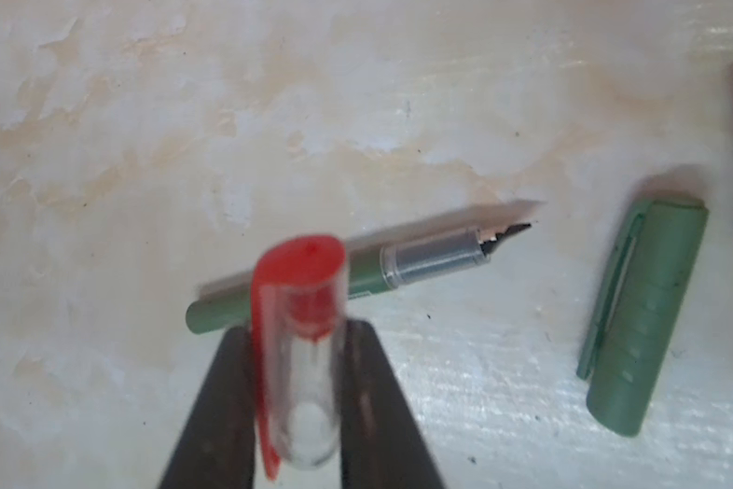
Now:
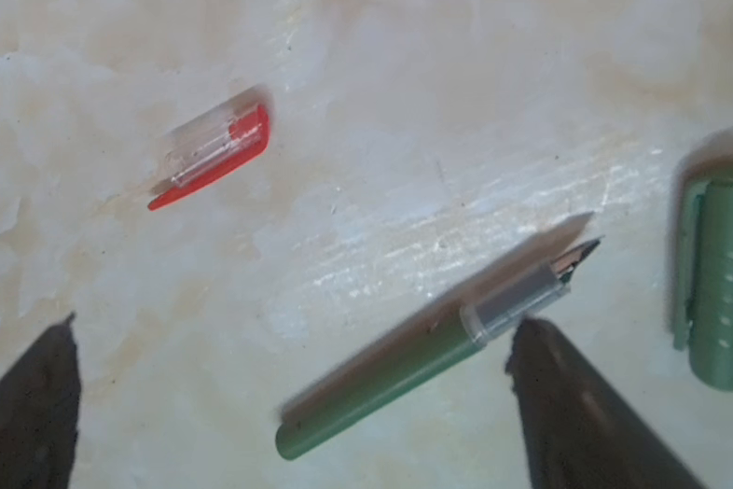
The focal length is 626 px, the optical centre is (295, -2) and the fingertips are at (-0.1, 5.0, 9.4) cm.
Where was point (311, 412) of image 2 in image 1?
[225, 296]
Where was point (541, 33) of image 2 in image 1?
[536, 8]
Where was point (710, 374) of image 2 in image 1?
[603, 407]
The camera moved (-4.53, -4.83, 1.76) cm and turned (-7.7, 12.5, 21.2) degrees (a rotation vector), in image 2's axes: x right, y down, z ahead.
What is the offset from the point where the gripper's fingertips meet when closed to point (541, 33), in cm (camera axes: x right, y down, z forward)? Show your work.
Match in image 1: (536, 8)
Lens distortion: small
Corrected for the turn = (536, 8) rotated by (7.7, -12.5, -21.2) degrees = (367, -133)
Shift in x = 367 − 541 = -174 px
Pixels from centre = 367 − 295 = 72 px
Depth = (focal length × move right − pixels from centre × move ahead) / shift = (626 × (-4.53) − 72 × 1.76) / (-174) = (-2835.78 − 126.72) / (-174) = -2962.5 / (-174) = 17.0 cm
Right of the camera = (x − centre x) × depth / focal length = (541 − 295) × 17.0 / 626 = 6.7 cm
Down from the camera = (y − centre y) × depth / focal length = (33 − (-2)) × 17.0 / 626 = 1.0 cm
From the fingertips = (right, down, depth) − fingertips = (6.7, 1.0, 17.0) − (-0.1, 5.0, 9.4) = (6.8, -4.0, 7.6) cm
Would closing now pinch that exact spot? no
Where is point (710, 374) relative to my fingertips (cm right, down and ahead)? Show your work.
Match in image 1: (603, 407)
Lens distortion: small
Corrected for the turn = (603, 407) rotated by (7.7, -12.5, -21.2) degrees = (528, 175)
Shift in y = 175 − 374 = -199 px
Pixels from centre = 175 − (-2) = 177 px
Depth = (focal length × move down − pixels from centre × move ahead) / shift = (626 × (-4.83) − 177 × 1.76) / (-199) = (-3023.58 − 311.52) / (-199) = -3335.1 / (-199) = 16.8 cm
Right of the camera ≈ 11.2 cm
Down from the camera ≈ 9.5 cm
From the fingertips = (right, down, depth) − fingertips = (11.2, 9.5, 16.8) − (-0.1, 5.0, 9.4) = (11.3, 4.5, 7.4) cm
Would closing now pinch that exact spot? no
